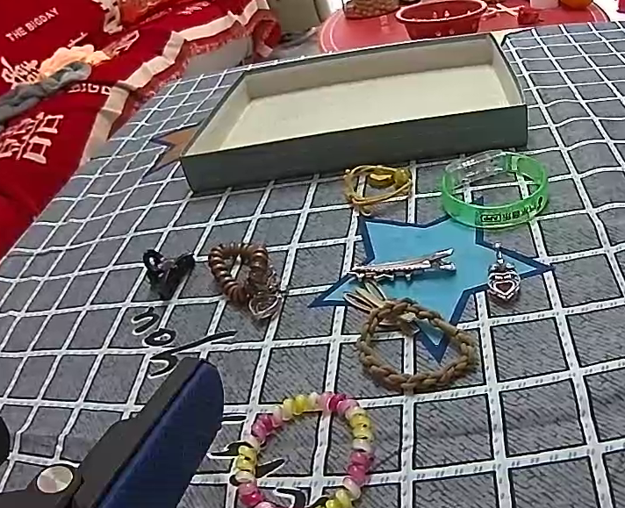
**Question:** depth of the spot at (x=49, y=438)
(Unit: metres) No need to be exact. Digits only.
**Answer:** 0.28

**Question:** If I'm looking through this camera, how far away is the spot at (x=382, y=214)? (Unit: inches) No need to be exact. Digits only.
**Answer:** 15

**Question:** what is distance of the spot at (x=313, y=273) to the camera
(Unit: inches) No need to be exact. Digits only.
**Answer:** 13

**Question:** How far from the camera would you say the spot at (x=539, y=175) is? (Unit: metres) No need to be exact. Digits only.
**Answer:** 0.34

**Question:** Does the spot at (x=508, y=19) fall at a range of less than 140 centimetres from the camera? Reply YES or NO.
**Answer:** YES

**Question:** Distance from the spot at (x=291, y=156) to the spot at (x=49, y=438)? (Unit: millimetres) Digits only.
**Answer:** 276

